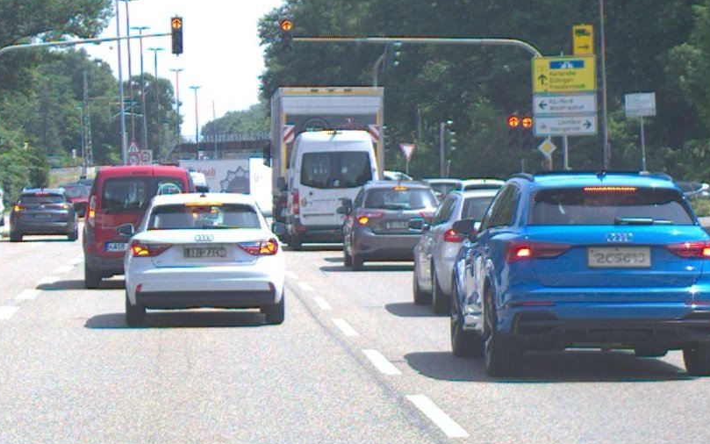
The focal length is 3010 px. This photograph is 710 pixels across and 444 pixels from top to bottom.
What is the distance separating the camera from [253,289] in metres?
31.6

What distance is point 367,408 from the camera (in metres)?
19.7

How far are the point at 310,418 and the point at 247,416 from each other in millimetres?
513

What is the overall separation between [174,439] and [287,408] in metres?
2.32

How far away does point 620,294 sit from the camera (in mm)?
22376

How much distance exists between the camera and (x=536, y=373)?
76.7 feet

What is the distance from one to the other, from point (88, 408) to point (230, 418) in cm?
122

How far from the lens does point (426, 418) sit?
19143 mm

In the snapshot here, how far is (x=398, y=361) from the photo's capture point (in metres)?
24.8

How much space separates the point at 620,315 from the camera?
22482mm

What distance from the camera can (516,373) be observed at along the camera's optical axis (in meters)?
23.4

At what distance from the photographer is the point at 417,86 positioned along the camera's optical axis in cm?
7487

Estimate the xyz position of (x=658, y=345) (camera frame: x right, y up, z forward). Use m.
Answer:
(2.33, -0.94, 23.30)

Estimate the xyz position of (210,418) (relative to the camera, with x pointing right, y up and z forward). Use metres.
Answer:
(-0.92, -1.24, 19.02)

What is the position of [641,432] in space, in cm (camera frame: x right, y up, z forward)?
(171, -124, 1806)

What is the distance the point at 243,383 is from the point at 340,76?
172 ft
